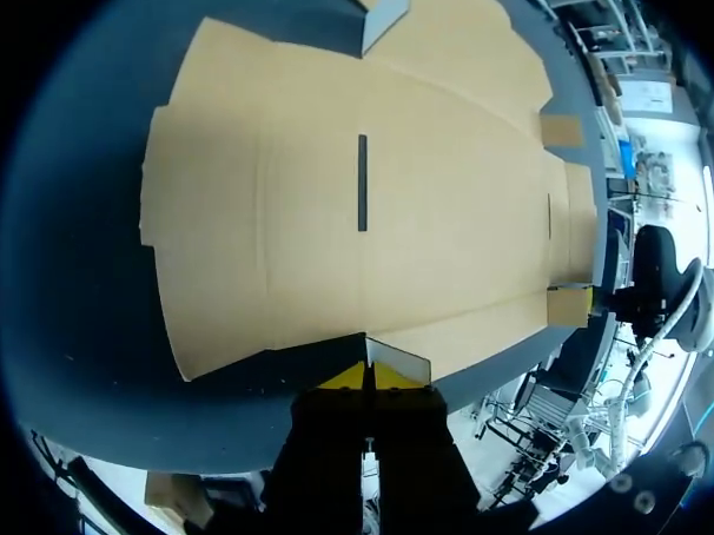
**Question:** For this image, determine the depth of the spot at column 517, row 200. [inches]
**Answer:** Around 6 inches

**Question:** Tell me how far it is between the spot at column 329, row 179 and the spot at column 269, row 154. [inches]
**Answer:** Around 1 inch

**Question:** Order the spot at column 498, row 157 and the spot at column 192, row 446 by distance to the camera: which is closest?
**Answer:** The spot at column 192, row 446

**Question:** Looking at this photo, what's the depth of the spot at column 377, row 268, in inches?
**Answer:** Around 5 inches

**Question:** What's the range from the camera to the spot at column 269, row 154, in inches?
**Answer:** Around 3 inches

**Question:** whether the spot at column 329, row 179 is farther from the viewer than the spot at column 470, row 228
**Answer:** Nope

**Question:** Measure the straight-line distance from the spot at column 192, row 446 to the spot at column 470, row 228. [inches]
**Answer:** Around 8 inches

